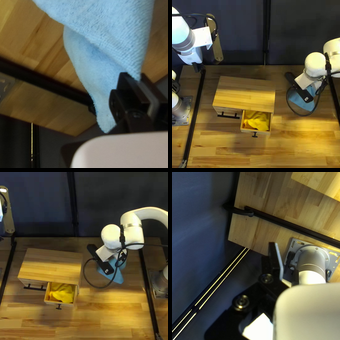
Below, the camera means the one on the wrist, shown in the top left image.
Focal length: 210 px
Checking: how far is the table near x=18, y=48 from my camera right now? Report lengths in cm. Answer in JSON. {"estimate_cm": 37.6}
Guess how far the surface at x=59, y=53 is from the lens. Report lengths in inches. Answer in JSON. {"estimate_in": 16.0}
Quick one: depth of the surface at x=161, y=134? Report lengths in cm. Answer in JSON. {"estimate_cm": 8.3}
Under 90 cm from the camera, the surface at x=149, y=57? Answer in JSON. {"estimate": true}
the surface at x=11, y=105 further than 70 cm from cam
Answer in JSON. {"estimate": false}
